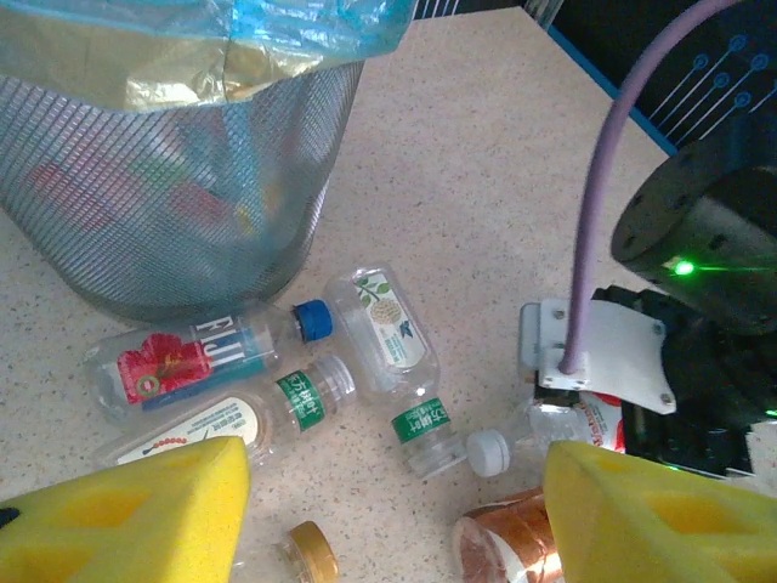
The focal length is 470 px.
**Would moving the Fiji bottle at pixel (141, 371) leftward in the camera view bring it horizontally closer to the gold cap at pixel (313, 547)?**
no

**Seen from the camera, would moving leftward make the gripper's sideways miss of the Fiji bottle at pixel (141, 371) worse?**
no

**In pixel coordinates with the origin at the top-left and y increasing downward, which has the larger y value: the Fiji bottle at pixel (141, 371) or the gold cap at pixel (313, 547)?**
the gold cap

